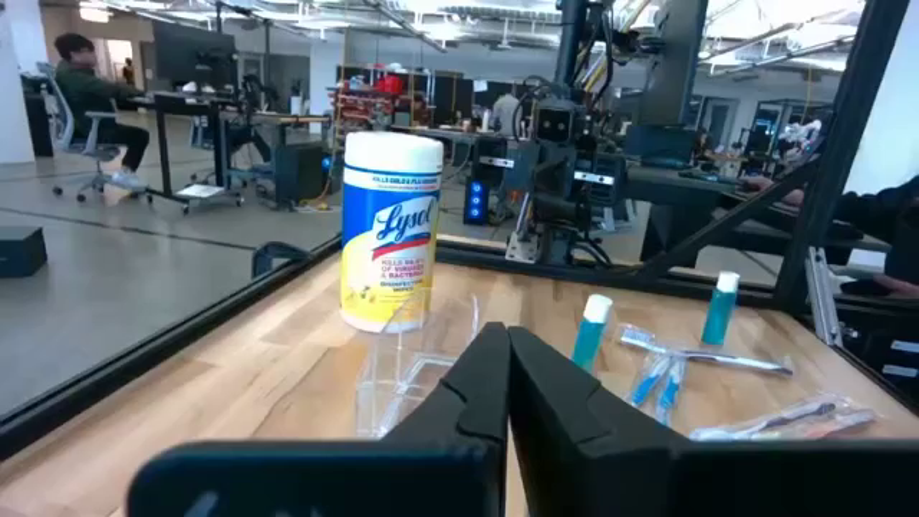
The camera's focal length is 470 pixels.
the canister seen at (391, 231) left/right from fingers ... left by 8.8 centimeters
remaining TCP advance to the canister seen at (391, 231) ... 37.8 centimeters
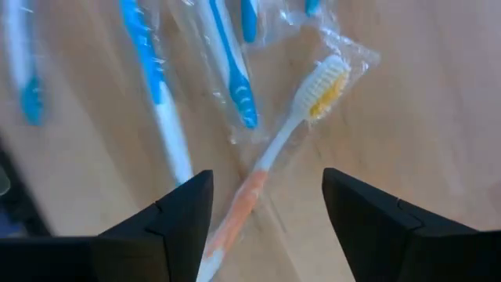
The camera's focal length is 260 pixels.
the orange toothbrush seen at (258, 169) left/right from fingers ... left by 0.5 centimeters
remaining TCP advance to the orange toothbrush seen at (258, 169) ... 2.5 centimeters
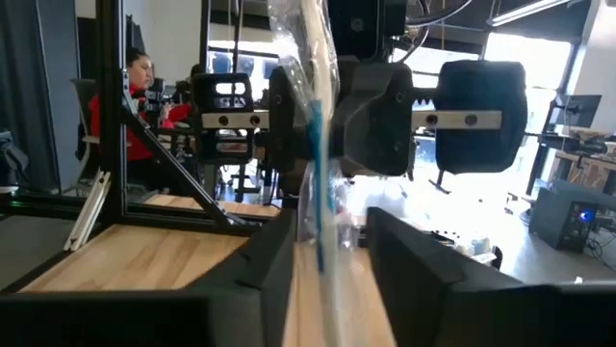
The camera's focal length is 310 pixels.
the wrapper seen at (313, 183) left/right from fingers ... left by 0.8 centimeters
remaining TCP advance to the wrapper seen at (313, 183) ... 0.8 centimeters
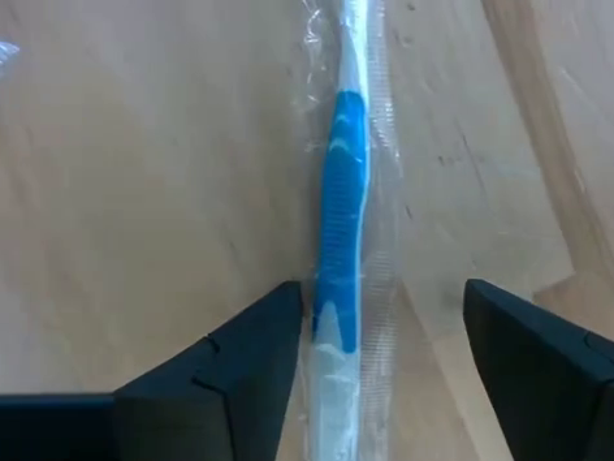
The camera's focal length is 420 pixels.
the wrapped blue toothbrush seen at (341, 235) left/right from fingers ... left by 1.2 centimeters
